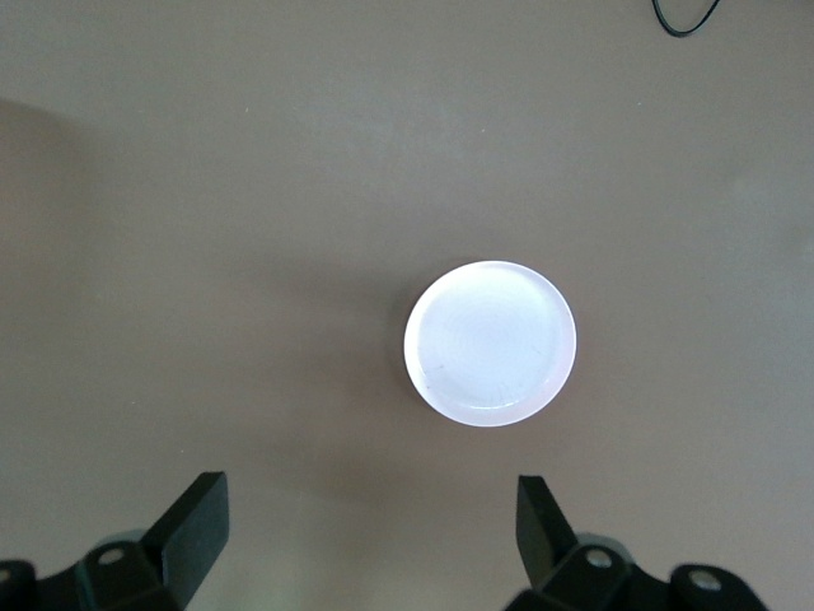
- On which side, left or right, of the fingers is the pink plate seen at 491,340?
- Right.
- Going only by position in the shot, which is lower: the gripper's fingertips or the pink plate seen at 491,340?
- The gripper's fingertips.
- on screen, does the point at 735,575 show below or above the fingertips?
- Below.
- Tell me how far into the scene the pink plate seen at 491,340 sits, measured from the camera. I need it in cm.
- Around 53.9 centimetres.
